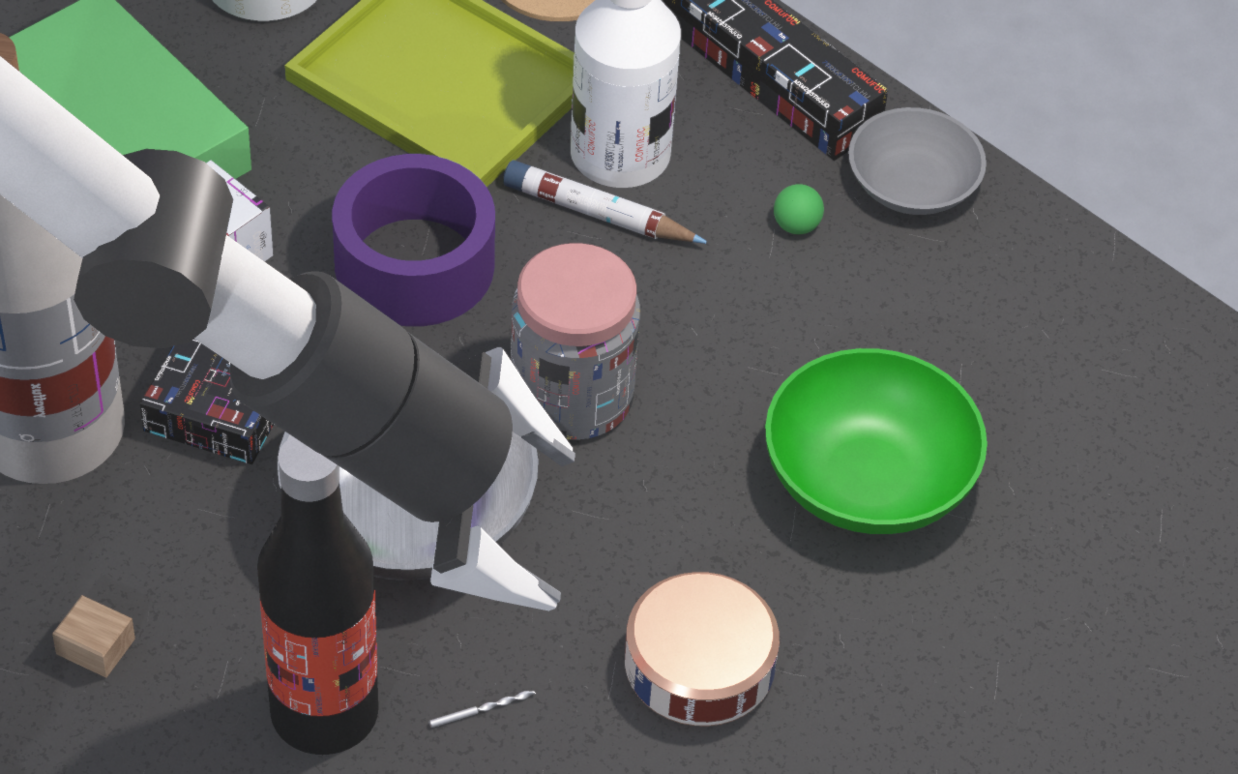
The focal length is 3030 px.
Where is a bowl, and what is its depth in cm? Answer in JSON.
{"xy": [875, 440], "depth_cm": 180.8}
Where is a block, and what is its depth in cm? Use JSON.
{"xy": [94, 636], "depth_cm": 167.6}
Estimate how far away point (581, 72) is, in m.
1.872
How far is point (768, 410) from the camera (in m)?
1.773
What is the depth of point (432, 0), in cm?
202.5
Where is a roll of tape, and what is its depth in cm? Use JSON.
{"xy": [415, 199], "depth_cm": 189.3}
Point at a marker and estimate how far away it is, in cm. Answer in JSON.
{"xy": [595, 203], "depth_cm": 190.2}
